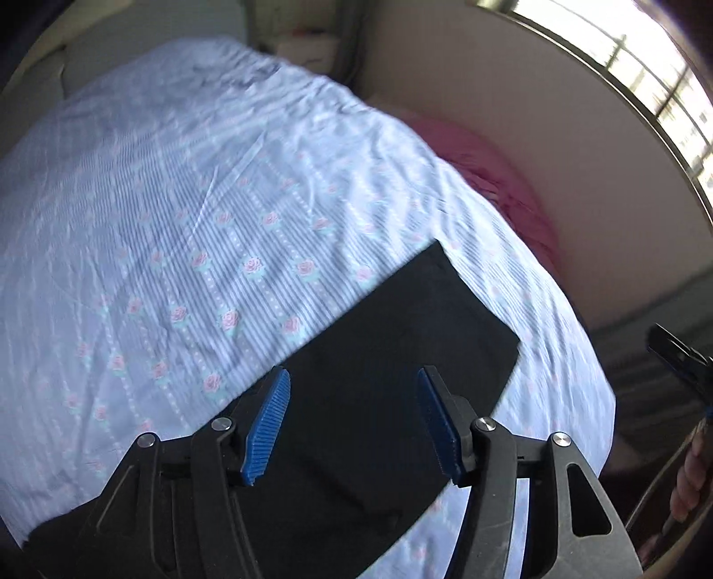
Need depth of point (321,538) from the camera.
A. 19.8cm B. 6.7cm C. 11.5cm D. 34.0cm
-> A
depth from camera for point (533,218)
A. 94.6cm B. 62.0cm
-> A
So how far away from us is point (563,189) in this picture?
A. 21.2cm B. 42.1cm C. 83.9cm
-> C
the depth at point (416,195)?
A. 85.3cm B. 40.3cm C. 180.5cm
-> B
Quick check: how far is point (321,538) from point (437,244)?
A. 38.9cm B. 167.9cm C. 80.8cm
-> A
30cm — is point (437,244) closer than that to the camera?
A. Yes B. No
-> B
